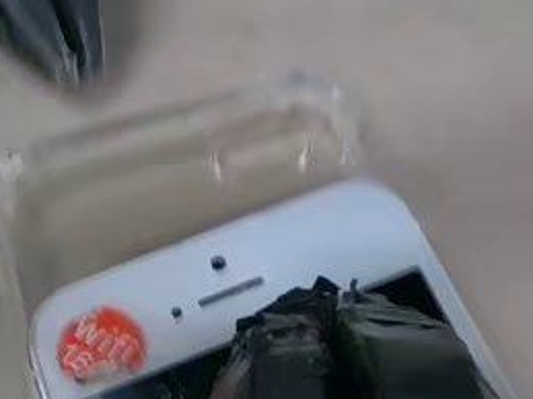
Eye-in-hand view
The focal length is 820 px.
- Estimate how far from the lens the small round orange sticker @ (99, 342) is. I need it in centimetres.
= 11.4
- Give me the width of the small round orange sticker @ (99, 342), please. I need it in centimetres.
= 1.2
